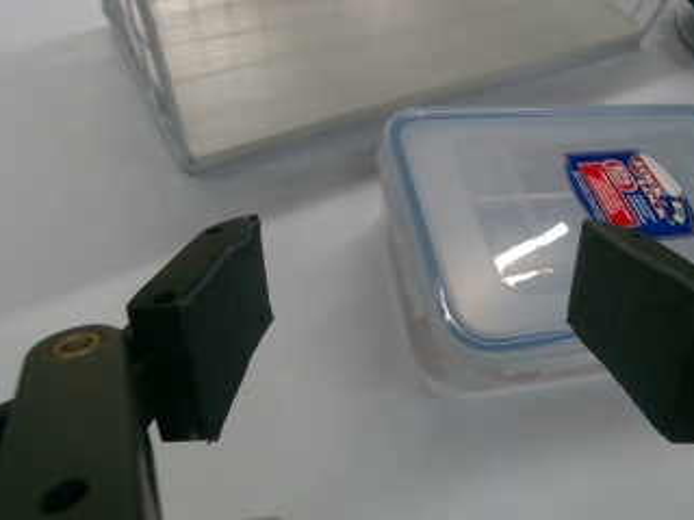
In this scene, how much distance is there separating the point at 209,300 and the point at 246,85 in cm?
24.6

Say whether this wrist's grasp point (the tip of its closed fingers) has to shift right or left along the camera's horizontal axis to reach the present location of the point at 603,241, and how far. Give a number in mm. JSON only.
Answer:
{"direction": "right", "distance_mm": 34}

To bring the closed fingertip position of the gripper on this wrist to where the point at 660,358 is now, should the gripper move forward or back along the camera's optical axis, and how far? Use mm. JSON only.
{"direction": "back", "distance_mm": 35}

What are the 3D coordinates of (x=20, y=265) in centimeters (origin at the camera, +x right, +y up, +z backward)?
(-15.2, -0.3, -23.4)

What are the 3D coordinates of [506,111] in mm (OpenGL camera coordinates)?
(77, 72, -222)

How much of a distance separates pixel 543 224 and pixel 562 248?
0.013 metres

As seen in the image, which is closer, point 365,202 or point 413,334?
point 413,334

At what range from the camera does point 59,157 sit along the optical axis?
27.3 cm

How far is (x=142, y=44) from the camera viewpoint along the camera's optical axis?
0.276 m

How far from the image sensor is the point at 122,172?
0.270m

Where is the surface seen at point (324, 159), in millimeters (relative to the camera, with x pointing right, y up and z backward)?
(-13, 61, -288)

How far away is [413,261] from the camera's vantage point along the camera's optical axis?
18.3 cm

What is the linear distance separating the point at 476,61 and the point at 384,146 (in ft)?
0.560

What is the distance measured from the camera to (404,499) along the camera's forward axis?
0.619 ft

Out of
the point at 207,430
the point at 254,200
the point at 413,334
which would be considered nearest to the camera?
the point at 207,430

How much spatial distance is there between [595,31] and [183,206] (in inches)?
13.83

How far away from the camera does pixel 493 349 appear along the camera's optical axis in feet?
0.531

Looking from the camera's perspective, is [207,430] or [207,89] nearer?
[207,430]

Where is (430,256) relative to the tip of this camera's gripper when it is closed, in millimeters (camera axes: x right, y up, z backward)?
(12, 9, -65)

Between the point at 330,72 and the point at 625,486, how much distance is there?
0.284 m

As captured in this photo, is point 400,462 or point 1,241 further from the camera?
point 1,241

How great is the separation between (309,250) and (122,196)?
104 millimetres

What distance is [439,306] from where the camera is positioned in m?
0.168

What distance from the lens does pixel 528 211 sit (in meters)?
0.191

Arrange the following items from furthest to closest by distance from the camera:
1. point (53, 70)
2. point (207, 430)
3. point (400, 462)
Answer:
point (53, 70)
point (400, 462)
point (207, 430)

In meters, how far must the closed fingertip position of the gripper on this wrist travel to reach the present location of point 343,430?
0.113

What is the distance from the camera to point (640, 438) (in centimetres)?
20.8
